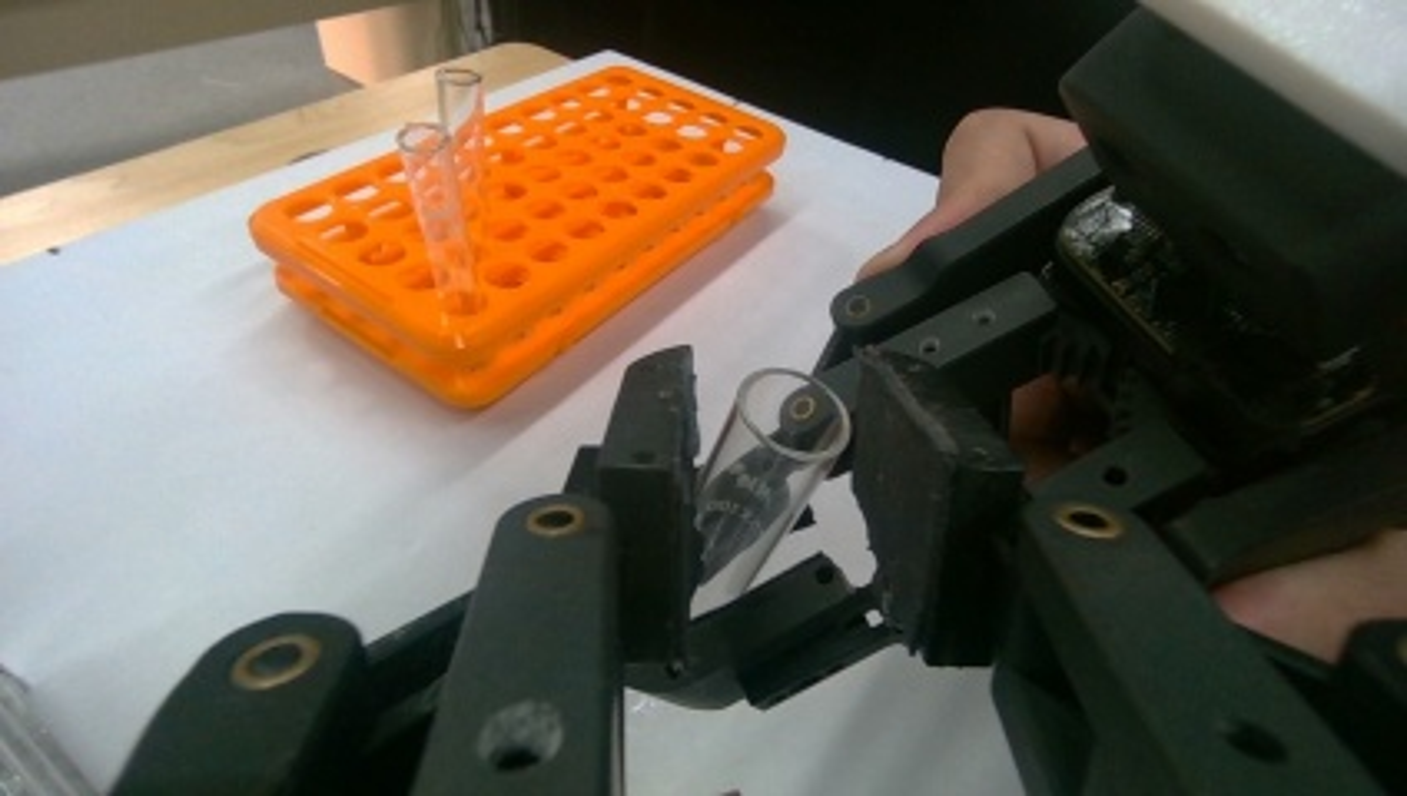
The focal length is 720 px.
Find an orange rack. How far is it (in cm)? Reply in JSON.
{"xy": [628, 160], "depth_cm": 35.8}
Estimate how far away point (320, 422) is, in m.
0.28
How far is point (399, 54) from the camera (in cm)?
176.3
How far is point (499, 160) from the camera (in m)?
0.35
